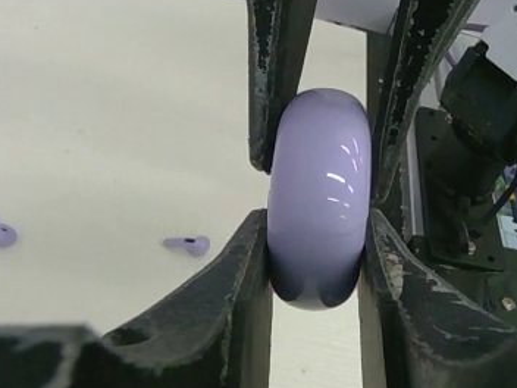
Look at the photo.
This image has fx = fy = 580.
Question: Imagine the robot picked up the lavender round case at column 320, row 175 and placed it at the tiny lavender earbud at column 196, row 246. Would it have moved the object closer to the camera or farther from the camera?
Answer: farther

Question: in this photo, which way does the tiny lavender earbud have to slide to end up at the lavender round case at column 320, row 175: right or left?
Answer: right

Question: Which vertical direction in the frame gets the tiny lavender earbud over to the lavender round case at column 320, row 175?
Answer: up

